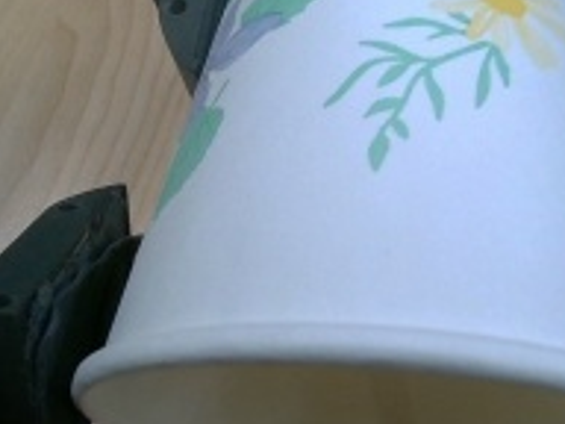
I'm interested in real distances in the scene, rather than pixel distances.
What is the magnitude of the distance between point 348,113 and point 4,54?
0.282m

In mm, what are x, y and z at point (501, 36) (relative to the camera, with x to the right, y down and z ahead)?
(23, -18, 66)

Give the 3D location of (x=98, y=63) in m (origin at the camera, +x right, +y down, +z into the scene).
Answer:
(-0.089, -0.072, 0.310)

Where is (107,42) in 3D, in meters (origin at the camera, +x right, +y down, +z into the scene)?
(-0.087, -0.085, 0.321)

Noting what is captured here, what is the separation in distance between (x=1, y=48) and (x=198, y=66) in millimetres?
239

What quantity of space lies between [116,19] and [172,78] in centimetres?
5.1

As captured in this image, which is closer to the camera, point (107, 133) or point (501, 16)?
point (501, 16)

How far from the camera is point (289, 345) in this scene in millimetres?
50

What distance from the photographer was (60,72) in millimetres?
300

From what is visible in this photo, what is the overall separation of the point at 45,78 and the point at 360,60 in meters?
0.264

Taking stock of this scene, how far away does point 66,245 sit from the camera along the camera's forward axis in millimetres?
79

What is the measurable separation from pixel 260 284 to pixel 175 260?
12 mm

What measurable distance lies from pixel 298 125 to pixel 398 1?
18 millimetres

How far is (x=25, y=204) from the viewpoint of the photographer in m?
0.250

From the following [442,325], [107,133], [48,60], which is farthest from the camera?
[48,60]

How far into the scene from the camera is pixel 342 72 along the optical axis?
0.063 meters

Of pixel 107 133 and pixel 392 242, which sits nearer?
pixel 392 242

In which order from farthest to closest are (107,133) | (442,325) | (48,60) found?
1. (48,60)
2. (107,133)
3. (442,325)

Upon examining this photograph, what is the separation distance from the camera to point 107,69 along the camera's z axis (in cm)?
30.9

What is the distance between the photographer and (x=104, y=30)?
1.069 feet

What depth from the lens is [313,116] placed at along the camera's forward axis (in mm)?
61

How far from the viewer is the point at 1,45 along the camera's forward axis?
0.302 metres

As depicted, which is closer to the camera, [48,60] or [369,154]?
[369,154]
